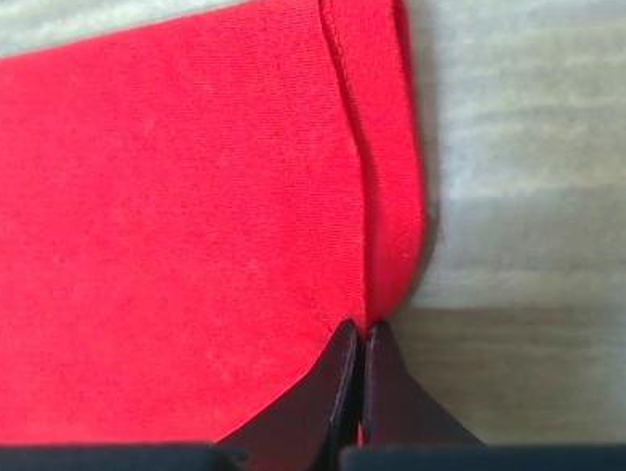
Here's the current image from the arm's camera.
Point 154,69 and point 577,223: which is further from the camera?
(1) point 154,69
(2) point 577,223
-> 1
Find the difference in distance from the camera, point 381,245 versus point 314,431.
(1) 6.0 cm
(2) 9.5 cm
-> 1
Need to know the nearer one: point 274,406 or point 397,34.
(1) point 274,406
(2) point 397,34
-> 1
